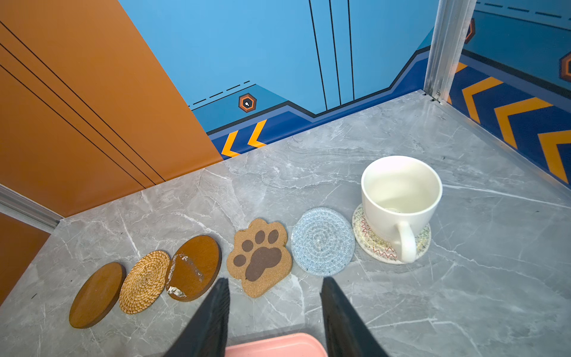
Operator: left or right of the jaws: the rattan coaster near (143, 285)
Use a full sentence.
Robot: To line up with the rattan coaster near (143, 285), the gripper must shift left.
Operator: Find the distance between the cream-white mug and the camera. Use a full sentence.
Robot: The z-distance from the camera to the cream-white mug is 0.277 metres.
Operator: how far forward along the tool axis is the rattan coaster near (143, 285) relative to the finger tips
Use a full sentence.
Robot: Along the tool axis, the rattan coaster near (143, 285) sits beyond the tool tip by 0.193 metres.
Operator: I need the approach-axis distance from the fingertips to the paw-shaped coaster near (258, 263). Use a full sentence.
Robot: Depth-wise, along the approach, the paw-shaped coaster near (258, 263) lies in front of the fingers by 0.176 metres.
Operator: What's the sideways correction so the jaws line up with the cream-white mug? Use a full sentence.
Robot: The side-to-side move that centers the gripper on the cream-white mug is 0.173 metres to the right.
Operator: Estimate how far the paw-shaped coaster near (258, 263) sits to the left or right of the gripper tips. Use a full sentence.
Robot: The lateral offset of the paw-shaped coaster near (258, 263) from the gripper fingertips is 0.030 metres to the left.
